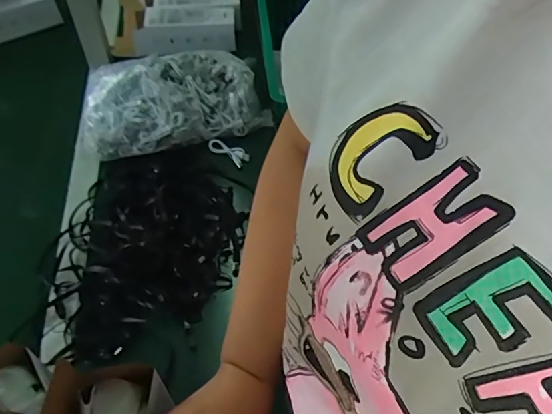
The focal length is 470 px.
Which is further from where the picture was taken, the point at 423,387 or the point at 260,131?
the point at 260,131

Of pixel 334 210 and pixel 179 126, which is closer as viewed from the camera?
pixel 334 210

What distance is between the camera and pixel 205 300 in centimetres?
63.7

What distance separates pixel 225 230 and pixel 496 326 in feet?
1.817

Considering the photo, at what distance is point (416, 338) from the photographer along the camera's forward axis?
19.0 centimetres

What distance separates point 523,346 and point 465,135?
8.1 cm

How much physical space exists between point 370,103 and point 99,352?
19.98 inches

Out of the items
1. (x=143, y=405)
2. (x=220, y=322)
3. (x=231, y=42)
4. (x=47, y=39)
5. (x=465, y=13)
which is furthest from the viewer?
(x=47, y=39)

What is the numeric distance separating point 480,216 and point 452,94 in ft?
0.159

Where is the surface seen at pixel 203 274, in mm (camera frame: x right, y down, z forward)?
(-100, 93, 653)

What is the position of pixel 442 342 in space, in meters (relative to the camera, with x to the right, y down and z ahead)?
(0.065, 0.053, 0.185)

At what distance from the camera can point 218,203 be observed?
735mm

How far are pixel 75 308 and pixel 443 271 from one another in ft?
1.819

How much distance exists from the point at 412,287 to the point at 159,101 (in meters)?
0.646

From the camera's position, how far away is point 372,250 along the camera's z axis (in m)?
0.201

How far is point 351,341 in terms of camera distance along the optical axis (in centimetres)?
20.7

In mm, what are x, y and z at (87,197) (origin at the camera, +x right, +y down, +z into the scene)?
(-292, -14, 731)

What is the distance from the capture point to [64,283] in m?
0.643

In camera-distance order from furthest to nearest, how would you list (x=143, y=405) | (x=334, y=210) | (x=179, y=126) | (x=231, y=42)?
1. (x=231, y=42)
2. (x=179, y=126)
3. (x=143, y=405)
4. (x=334, y=210)

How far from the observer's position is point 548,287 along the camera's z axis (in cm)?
16.8

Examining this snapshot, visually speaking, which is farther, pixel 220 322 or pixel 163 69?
pixel 163 69

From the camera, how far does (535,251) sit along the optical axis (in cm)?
17.2

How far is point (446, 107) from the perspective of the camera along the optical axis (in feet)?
0.603
